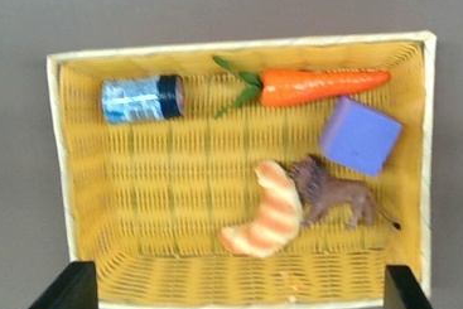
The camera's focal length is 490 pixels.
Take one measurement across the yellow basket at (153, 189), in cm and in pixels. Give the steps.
Real size ≈ 38.0 cm
Opposite edges: (64, 189), (429, 167)
Apparent size = √((429 − 64)² + (189 − 167)²) = 366 px
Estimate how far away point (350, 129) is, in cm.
49.8
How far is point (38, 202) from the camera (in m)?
0.58
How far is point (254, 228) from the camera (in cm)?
54.7
